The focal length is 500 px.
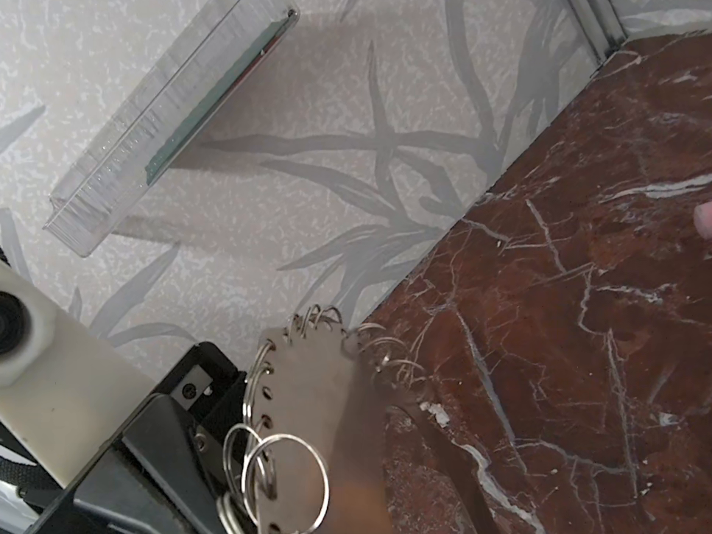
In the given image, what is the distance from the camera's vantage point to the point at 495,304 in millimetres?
568

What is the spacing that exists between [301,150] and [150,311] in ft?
0.997

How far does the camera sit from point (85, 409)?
0.546ft

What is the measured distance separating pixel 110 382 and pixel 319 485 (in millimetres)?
99

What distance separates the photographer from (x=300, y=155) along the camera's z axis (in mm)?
710

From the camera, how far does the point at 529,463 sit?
42.0 centimetres

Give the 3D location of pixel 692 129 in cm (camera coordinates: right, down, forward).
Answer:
(30.8, -11.5, 56.7)

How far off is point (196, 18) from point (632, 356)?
56.7 cm

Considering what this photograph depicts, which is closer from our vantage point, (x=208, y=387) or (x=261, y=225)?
(x=208, y=387)

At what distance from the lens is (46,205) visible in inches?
23.78

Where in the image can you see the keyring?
[328,471]

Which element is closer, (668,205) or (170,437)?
(170,437)

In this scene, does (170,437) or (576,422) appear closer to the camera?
(170,437)

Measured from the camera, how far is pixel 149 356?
703 millimetres

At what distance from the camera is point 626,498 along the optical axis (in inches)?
14.25

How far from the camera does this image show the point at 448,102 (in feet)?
2.509

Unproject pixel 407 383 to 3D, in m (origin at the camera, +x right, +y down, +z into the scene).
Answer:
(0.050, 0.117, 0.532)

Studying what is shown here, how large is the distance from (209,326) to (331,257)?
209 mm
